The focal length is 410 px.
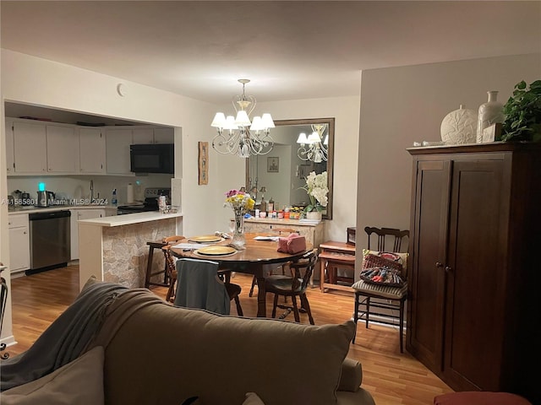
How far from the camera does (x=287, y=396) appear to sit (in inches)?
54.7

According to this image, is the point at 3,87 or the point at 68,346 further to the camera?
the point at 3,87

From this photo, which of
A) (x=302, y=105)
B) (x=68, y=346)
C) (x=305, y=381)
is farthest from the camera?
(x=302, y=105)

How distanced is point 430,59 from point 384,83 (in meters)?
0.47

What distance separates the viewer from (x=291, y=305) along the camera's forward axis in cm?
458

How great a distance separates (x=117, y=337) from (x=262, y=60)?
2608 mm

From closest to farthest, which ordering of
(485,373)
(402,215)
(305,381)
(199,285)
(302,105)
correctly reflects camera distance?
(305,381) → (485,373) → (199,285) → (402,215) → (302,105)

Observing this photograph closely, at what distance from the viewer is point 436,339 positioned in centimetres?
298

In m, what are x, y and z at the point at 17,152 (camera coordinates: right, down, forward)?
(-3.53, -0.70, 5.65)

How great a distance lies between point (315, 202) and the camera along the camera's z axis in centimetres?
565

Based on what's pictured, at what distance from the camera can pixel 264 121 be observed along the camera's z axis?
4.18 m

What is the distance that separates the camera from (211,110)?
6039mm

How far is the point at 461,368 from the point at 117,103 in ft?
13.2

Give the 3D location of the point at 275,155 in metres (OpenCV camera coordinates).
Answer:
(0.08, -0.68, 5.91)

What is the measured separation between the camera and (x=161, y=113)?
16.5 ft

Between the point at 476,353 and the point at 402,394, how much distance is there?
1.88 ft

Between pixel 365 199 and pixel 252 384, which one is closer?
pixel 252 384

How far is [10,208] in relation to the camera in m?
5.56

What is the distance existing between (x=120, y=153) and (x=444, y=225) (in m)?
5.20

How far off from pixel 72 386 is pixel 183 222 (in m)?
4.17

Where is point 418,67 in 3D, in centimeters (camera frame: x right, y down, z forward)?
(136, -124, 372)

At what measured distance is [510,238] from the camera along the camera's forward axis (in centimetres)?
236

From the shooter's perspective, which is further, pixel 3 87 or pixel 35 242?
pixel 35 242
